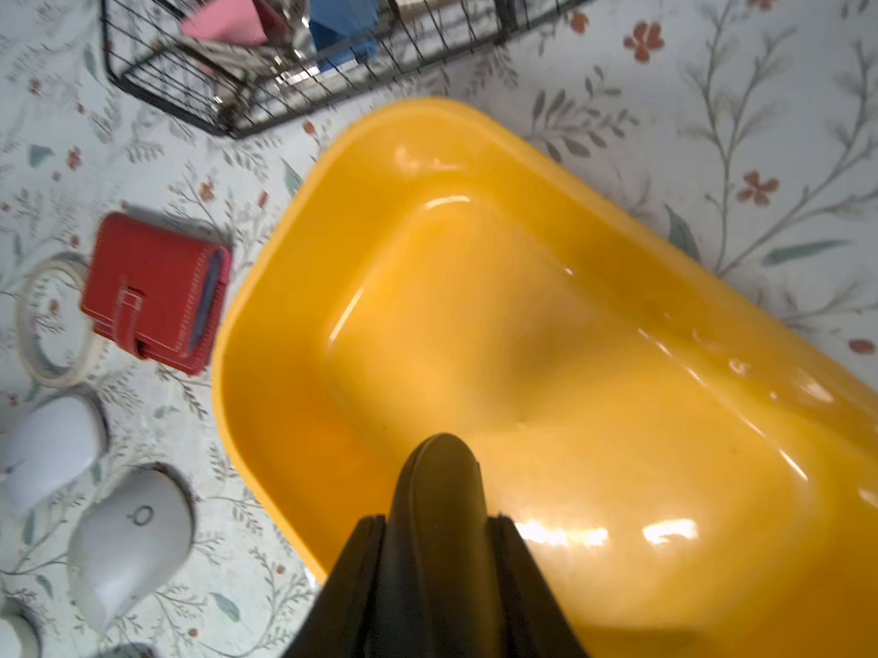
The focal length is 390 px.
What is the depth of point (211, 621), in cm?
25.1
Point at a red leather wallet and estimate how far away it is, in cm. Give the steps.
Position in the image: (157, 281)
Edge pixels: (134, 355), (174, 232)
Size in the image = √((174 - 134)² + (355 - 232)²) = 129 px
Real size ≈ 7.9 cm
Depth = focal length × real size / size in the image = 390 × 7.9 / 129 = 23.9 cm
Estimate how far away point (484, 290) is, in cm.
19.4
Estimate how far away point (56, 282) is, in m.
0.30
